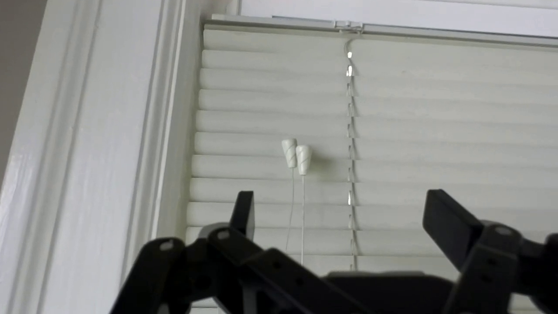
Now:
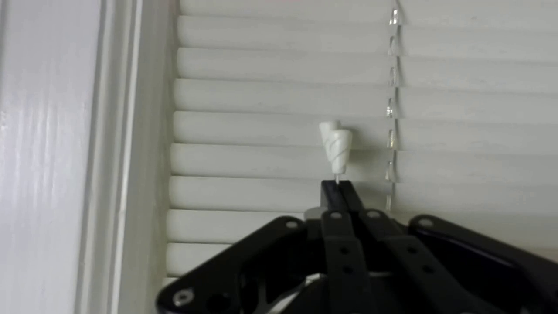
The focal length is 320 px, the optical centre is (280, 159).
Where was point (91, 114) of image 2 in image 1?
[141, 130]
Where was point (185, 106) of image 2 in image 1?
[203, 129]
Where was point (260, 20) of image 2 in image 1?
[257, 72]
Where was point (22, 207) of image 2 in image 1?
[89, 193]
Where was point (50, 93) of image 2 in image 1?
[115, 116]
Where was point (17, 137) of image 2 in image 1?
[90, 145]
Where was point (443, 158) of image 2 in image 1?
[388, 166]
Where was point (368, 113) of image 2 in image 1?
[333, 134]
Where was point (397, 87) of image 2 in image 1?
[353, 117]
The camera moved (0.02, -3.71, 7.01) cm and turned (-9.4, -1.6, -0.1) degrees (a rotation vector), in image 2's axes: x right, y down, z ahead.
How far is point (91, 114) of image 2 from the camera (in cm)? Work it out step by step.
In image 1: (141, 130)
Lens distortion: small
With the camera's turn undone = (141, 130) rotated by (9.4, 1.6, 0.1) degrees = (148, 76)
Shift in x = 148 − 91 = 57 px
Pixels from centre = 148 − 280 = -132 px
Depth = (focal length × move right − pixels from centre × move ahead) / shift = (320 × 0.02 − (-132) × 7.01) / 57 = (6.4 − (-925.32)) / 57 = 931.72 / 57 = 16.3 cm
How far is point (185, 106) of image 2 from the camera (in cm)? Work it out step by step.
In image 1: (203, 129)
Lens distortion: small
With the camera's turn undone = (203, 129) rotated by (9.4, 1.6, 0.1) degrees = (210, 75)
Shift in y = 75 − 106 = -31 px
Pixels from centre = 75 − 159 = -84 px
Depth = (focal length × move down − pixels from centre × move ahead) / shift = (320 × (-3.71) − (-84) × 7.01) / (-31) = (-1187.2 − (-588.84)) / (-31) = -598.36 / (-31) = 19.3 cm
